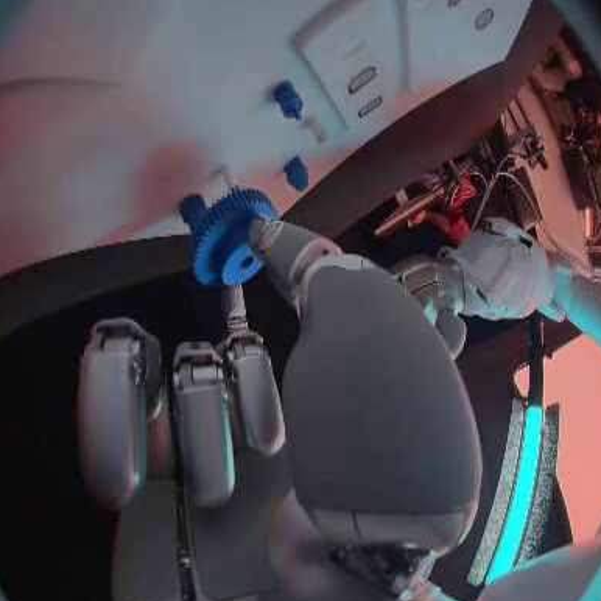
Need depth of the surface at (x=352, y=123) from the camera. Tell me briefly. I'd say 16.8 cm.
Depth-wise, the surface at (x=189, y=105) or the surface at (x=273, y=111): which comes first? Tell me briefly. The surface at (x=189, y=105) is nearer.
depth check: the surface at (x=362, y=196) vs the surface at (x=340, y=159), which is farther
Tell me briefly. The surface at (x=362, y=196) is the farther one.
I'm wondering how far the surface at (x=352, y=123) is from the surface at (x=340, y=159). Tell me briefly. I get 7.3 cm.
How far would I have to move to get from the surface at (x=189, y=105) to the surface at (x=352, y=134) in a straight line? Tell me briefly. I'd say 17.0 cm.
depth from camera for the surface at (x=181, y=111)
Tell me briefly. That's 8.5 cm.
